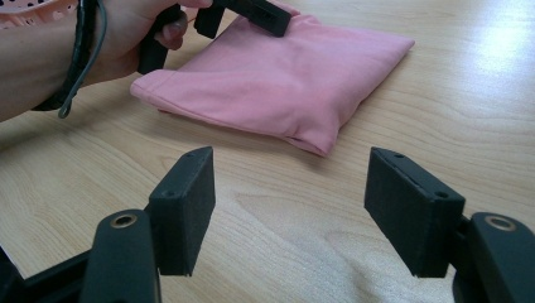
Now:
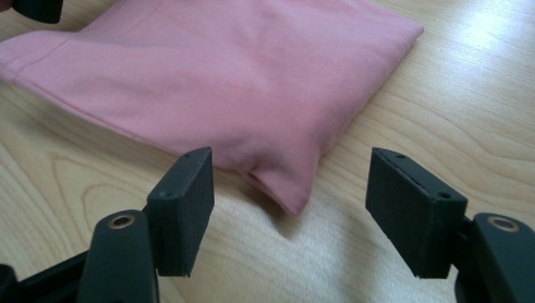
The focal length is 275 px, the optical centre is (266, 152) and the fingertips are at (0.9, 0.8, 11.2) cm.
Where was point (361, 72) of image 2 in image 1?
[363, 70]
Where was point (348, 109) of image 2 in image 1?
[356, 91]
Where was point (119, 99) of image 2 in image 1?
[209, 102]
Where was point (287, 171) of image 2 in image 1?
[318, 127]
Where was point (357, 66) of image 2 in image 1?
[360, 67]
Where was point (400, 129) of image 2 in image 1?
[398, 111]
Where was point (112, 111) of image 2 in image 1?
[206, 109]
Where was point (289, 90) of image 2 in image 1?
[315, 83]
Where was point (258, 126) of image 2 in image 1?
[297, 104]
